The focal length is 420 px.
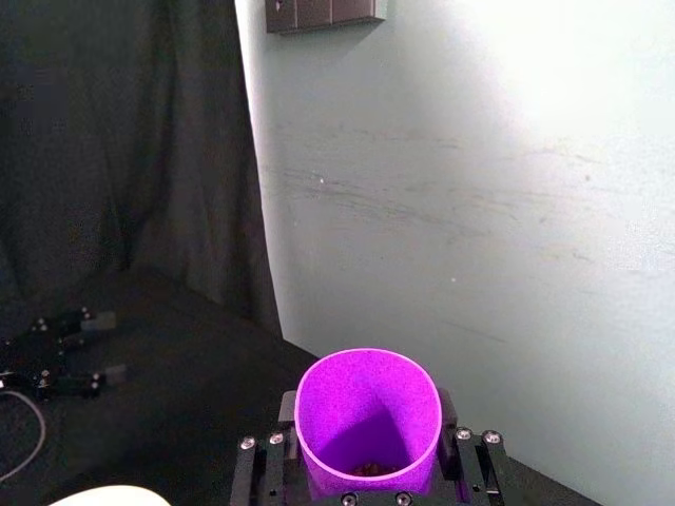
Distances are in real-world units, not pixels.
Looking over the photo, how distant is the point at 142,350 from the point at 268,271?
382 mm

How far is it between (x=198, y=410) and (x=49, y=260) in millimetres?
523

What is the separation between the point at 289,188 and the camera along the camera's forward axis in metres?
0.968

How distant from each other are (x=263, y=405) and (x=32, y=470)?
24.0 centimetres

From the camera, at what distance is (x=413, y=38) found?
0.680m

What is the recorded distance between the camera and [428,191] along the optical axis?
737 millimetres

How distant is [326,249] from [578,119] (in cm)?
55.0

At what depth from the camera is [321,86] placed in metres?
0.829

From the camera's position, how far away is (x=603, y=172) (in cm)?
55.8

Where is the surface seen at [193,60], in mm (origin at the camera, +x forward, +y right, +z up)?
(859, -298, 402)

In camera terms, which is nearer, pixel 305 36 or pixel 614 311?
pixel 614 311

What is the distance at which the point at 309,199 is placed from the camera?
937mm

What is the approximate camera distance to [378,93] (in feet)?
2.463

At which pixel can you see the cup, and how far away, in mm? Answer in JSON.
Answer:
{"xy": [368, 406], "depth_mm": 166}

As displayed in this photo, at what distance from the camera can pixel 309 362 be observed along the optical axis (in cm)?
58.7

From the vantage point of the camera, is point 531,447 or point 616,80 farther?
point 531,447

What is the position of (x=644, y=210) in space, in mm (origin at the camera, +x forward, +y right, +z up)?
(541, 405, 57)

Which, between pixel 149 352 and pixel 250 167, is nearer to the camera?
pixel 149 352
